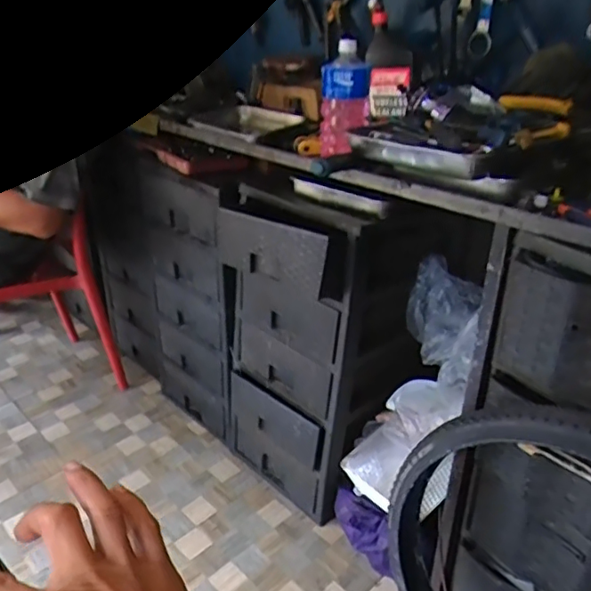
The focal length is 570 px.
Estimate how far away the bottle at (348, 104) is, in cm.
103.3
